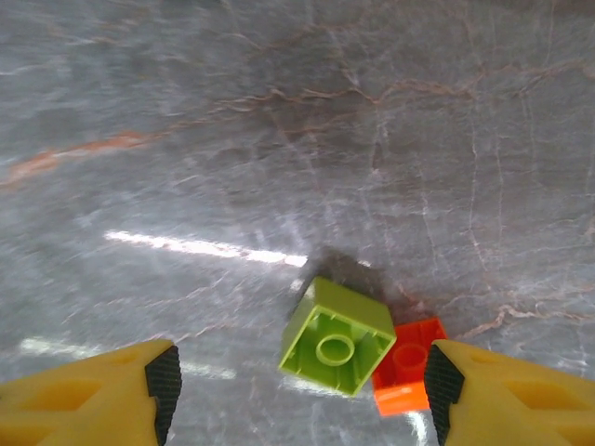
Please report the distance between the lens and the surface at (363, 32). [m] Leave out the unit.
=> 0.111
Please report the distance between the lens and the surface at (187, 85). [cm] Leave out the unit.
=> 11.9
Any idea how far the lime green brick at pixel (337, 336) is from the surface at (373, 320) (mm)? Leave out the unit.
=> 14
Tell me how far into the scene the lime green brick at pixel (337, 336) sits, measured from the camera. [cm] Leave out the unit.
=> 12.7
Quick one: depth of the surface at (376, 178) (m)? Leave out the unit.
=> 0.128
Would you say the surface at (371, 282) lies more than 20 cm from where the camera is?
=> no
